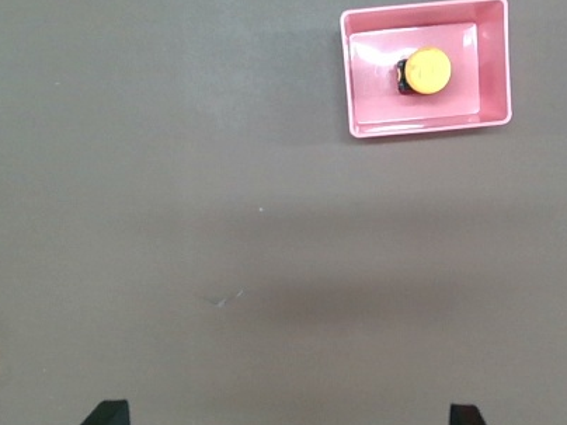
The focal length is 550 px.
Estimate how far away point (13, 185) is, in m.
0.560
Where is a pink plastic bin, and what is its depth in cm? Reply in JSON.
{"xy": [469, 28], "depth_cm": 52.8}
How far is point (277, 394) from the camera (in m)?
0.605
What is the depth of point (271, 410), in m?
0.608
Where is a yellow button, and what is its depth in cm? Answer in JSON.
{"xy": [428, 68], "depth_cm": 46.0}
